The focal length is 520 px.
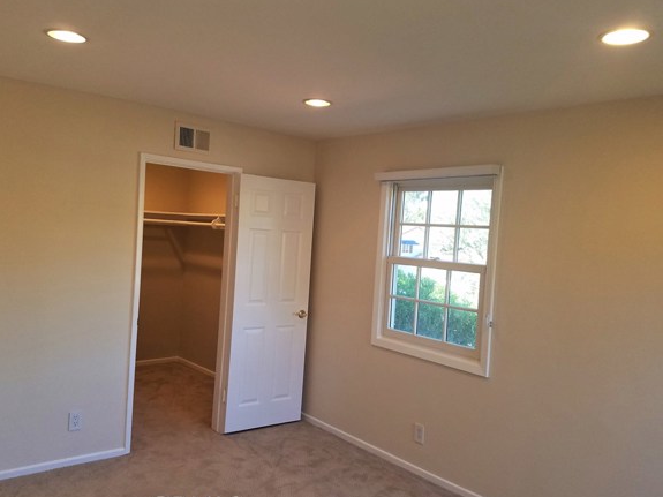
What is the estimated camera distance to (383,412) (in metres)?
3.75

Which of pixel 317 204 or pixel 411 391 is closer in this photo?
pixel 411 391

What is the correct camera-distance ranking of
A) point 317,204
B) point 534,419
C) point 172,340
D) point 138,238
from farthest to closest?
point 172,340 > point 317,204 > point 138,238 > point 534,419

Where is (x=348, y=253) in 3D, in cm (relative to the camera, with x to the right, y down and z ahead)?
(13, 4, 408)

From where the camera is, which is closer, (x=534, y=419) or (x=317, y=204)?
(x=534, y=419)

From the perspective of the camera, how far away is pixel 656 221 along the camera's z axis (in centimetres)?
251

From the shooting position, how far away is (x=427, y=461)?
345 cm

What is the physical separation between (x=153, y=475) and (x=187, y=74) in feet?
7.79

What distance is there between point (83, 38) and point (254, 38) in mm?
767

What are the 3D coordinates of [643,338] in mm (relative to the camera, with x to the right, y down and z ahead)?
(1505, 433, 2527)

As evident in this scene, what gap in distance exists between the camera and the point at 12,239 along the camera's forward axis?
119 inches

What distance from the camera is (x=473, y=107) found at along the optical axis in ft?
9.86

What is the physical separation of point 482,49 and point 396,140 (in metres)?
1.67

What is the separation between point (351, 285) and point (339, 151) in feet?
3.53

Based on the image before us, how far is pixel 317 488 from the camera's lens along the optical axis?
3206 millimetres

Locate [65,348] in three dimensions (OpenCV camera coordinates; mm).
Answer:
(-1645, 619, 3235)

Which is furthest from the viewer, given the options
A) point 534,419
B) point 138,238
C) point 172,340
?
point 172,340

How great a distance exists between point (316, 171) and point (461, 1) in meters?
2.78

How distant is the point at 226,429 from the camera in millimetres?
3920

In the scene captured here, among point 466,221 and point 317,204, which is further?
point 317,204

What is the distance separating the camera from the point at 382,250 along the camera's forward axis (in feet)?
12.5

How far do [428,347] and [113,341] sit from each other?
2.08 metres

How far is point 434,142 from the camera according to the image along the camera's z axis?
138 inches
